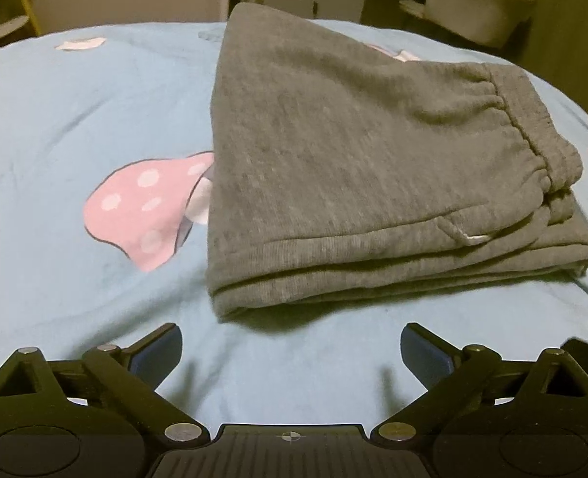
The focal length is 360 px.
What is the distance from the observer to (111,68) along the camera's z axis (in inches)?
13.82

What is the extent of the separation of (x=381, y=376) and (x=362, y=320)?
35 millimetres

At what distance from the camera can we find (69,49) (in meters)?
0.385

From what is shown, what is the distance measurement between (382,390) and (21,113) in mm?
414

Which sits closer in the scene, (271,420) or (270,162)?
(271,420)

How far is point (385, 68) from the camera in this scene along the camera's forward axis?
0.848 feet

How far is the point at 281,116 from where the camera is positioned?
211mm

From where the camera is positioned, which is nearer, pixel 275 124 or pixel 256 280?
pixel 256 280

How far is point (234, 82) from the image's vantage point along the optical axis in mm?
219

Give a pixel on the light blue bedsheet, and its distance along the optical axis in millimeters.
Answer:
(45, 150), 258 millimeters

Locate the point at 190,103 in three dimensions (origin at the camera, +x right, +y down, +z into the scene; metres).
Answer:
(-0.097, -0.127, 0.317)

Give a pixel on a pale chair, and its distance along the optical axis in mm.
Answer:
(478,5), 1015 mm

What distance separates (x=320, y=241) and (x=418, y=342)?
7.4cm

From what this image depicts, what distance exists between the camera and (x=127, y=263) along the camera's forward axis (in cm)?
20.6

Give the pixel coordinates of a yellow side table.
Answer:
[8, 29]

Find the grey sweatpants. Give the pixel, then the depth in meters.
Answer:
(351,160), 0.199 meters

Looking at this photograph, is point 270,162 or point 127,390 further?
point 270,162

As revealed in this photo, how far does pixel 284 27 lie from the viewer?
0.255 metres

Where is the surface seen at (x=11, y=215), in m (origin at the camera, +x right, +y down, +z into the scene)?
(-0.211, -0.017, 0.213)

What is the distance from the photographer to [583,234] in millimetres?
244

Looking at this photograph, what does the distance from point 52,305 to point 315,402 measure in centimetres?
16.0
